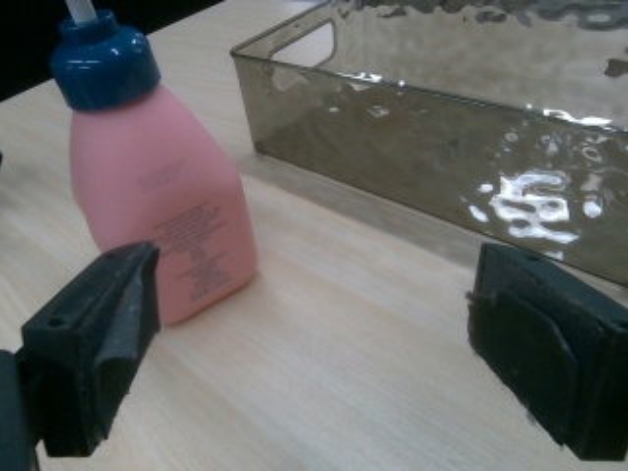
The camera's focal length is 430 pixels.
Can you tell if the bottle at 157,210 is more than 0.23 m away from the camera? nope
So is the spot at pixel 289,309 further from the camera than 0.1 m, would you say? yep
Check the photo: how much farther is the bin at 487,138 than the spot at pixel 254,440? about 0.034 m
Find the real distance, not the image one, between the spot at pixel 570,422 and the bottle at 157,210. about 0.147 m
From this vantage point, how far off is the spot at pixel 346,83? about 0.231 m
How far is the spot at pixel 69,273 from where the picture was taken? about 0.249 m
